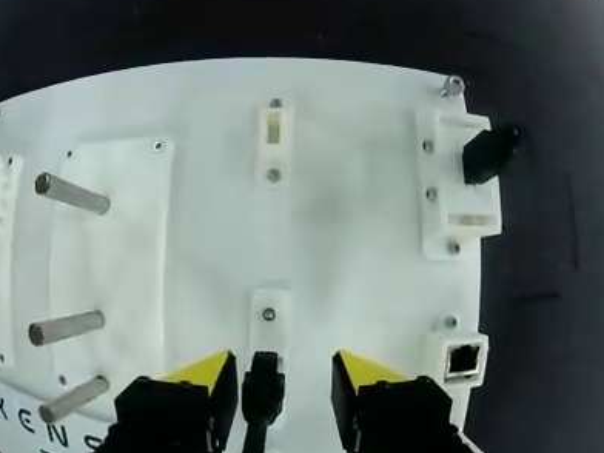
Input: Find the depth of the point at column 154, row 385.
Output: 8.0 cm
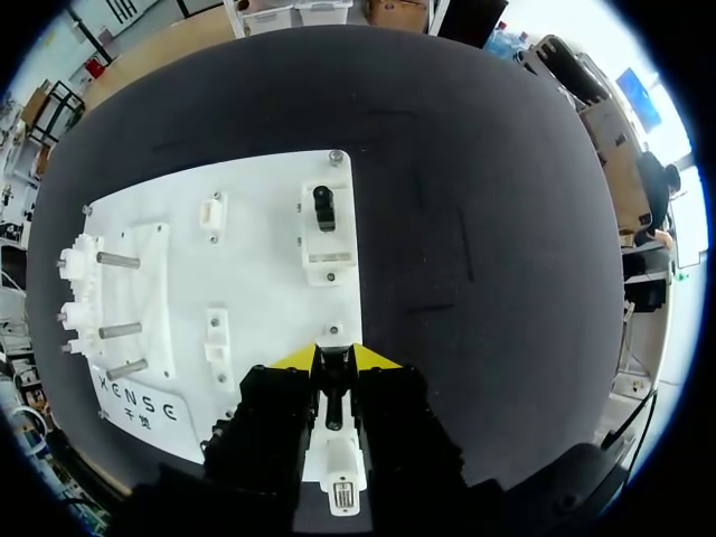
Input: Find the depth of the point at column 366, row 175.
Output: 16.3 cm
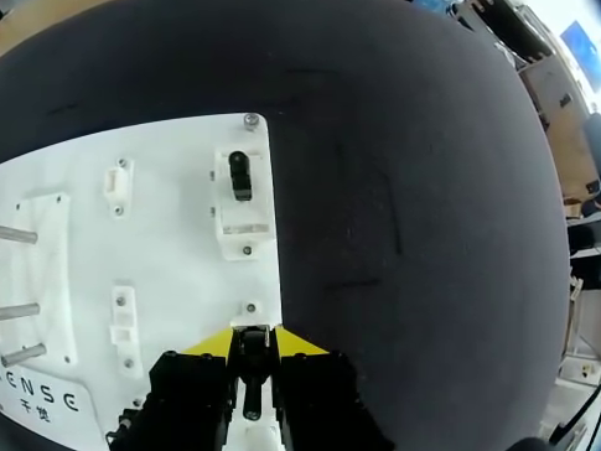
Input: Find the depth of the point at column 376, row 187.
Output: 17.7 cm
